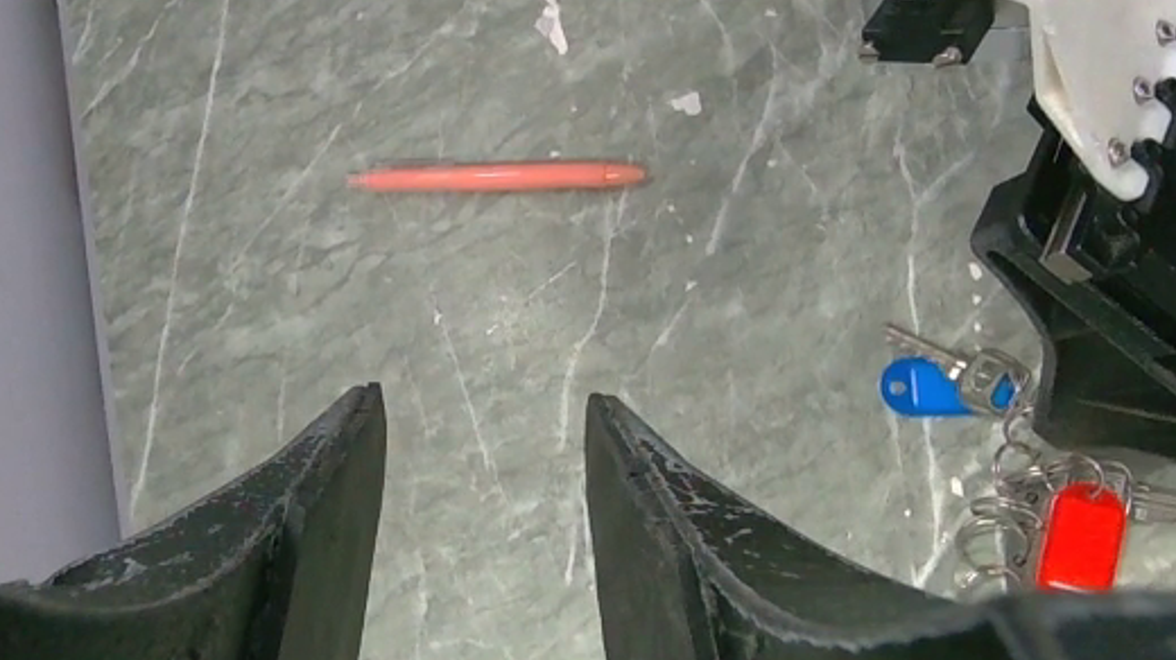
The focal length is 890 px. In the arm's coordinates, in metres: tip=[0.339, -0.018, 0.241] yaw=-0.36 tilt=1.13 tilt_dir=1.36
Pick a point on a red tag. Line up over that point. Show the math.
Red tag: pixel (1084, 527)
Spot straight below the gripper: (682, 471)
Error right in the image ≈ 0.139 m
Error up in the image ≈ -0.023 m
Image right, in the arm's axes = (cos(yaw), sin(yaw)) = (cos(-0.36), sin(-0.36)) = (0.936, -0.352)
Image up, in the arm's axes = (-sin(yaw), cos(yaw)) = (0.352, 0.936)
Move = error right · image right + error up · image up = 0.139 · (0.936, -0.352) + (-0.023) · (0.352, 0.936) = (0.122, -0.070) m
Goal = tip + move = (0.339, -0.018) + (0.122, -0.070) = (0.461, -0.088) m
Distance to move = √(0.122² + (-0.070)²) = 0.141 m
Already lined up (within 0.02 m)? 0.141 ≥ 0.02, so no
